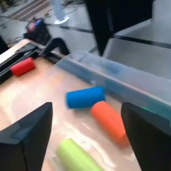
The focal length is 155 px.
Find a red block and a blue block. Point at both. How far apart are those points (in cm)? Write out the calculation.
Red block: pixel (23, 66), depth: about 40.6 cm
Blue block: pixel (84, 97), depth: about 24.7 cm
Difference across the image: about 16.2 cm
Depth difference = 40.6 - 24.7 = 15.9 cm
Total distance = sqrt(difference across the image^2 + depth difference^2) = sqrt(16.2^2 + 15.9^2) = 22.7 cm
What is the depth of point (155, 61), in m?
1.47
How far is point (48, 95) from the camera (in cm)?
32.4
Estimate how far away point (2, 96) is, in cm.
38.6
